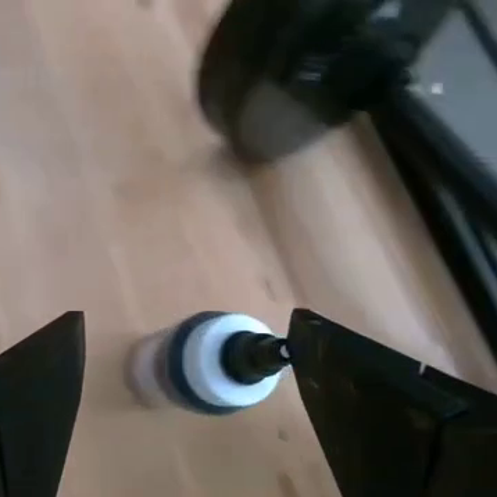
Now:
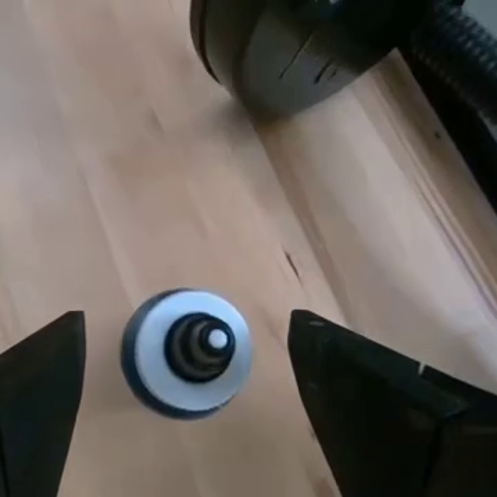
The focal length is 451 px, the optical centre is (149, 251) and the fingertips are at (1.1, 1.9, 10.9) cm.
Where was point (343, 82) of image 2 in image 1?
[318, 135]
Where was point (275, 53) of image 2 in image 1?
[267, 107]
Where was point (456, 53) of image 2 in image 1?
[407, 124]
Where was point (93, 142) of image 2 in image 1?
[101, 172]
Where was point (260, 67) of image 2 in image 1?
[252, 117]
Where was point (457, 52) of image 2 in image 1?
[408, 123]
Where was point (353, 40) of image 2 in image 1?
[333, 101]
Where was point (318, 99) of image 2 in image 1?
[296, 148]
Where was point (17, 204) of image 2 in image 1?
[31, 223]
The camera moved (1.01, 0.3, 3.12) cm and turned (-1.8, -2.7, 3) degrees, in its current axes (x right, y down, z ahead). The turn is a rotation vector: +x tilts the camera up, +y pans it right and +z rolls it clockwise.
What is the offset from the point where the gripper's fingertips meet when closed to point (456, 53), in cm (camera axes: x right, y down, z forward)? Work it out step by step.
Match in image 1: (407, 124)
Lens distortion: small
Corrected for the turn = (407, 124) rotated by (1.8, 2.7, -3) degrees = (431, 90)
Shift in y = 90 − 53 = 37 px
Pixels from centre = 90 − 251 = -161 px
Depth = (focal length × move down − pixels from centre × move ahead) ÷ shift = (451 × 0.3 − (-161) × 3.12) ÷ 37 = (135.3 − (-502.32)) ÷ 37 = 637.62 ÷ 37 = 17.2 cm
Right of the camera ≈ 11.9 cm
Down from the camera ≈ -7.7 cm
Offset = (right, down, depth) − fingertips = (11.9, -7.7, 17.2) − (1.1, 1.9, 10.9) = (10.8, -9.6, 6.3) cm
Between the fingers? no
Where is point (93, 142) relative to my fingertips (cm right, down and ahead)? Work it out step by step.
Match in image 1: (101, 172)
Lens distortion: small
Corrected for the turn = (101, 172) rotated by (1.8, 2.7, -3) degrees = (118, 160)
Shift in x = 118 − 93 = 25 px
Pixels from centre = 118 − 149 = -31 px
Depth = (focal length × move right − pixels from centre × move ahead) ÷ shift = (451 × 1.01 − (-31) × 3.12) ÷ 25 = (455.51 − (-96.72)) ÷ 25 = 552.23 ÷ 25 = 22.1 cm
Right of the camera = (x − centre x) × depth ÷ focal length = (93 − 149) × 22.1 ÷ 451 = -2.7 cm
Down from the camera = (y − centre y) × depth ÷ focal length = (142 − 251) × 22.1 ÷ 451 = -5.3 cm
Offset = (right, down, depth) − fingertips = (-2.7, -5.3, 22.1) − (1.1, 1.9, 10.9) = (-3.8, -7.2, 11.2) cm
Between the fingers? no
